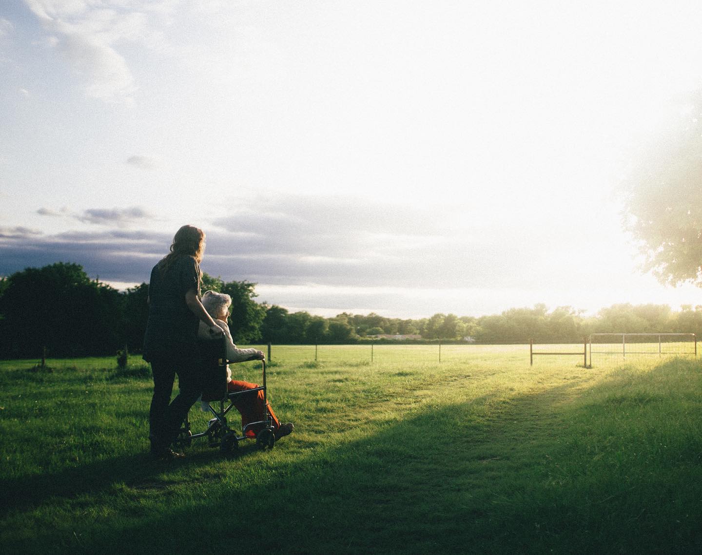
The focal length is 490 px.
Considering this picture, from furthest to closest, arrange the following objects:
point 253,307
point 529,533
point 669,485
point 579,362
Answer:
1. point 253,307
2. point 579,362
3. point 669,485
4. point 529,533

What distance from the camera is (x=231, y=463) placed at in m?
5.51

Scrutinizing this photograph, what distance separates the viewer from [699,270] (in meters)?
21.4

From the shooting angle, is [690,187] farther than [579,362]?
No

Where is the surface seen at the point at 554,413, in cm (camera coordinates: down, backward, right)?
(254, -916, 379)

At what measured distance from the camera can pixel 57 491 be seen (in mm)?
4684

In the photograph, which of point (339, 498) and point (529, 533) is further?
point (339, 498)

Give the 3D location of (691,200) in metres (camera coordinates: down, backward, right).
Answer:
(-2.77, -17.58, 12.15)

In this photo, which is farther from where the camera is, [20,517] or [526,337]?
[526,337]

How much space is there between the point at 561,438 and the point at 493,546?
3.84 metres

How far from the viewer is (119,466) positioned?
5.45 m

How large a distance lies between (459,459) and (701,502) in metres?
2.53

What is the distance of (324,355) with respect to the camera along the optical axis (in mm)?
40062

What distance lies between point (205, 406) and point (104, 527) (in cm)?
265

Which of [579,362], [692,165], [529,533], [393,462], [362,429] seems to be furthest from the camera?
[579,362]

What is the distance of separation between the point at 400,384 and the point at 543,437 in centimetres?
613

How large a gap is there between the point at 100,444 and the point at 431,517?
4.57m

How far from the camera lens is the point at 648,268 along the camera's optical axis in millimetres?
21922

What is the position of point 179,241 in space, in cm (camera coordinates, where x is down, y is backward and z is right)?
(-41, -566, -198)

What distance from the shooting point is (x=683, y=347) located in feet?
88.6

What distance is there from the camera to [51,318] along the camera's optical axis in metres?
47.7

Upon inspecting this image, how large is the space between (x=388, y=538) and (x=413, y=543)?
19cm

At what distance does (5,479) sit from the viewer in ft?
16.2
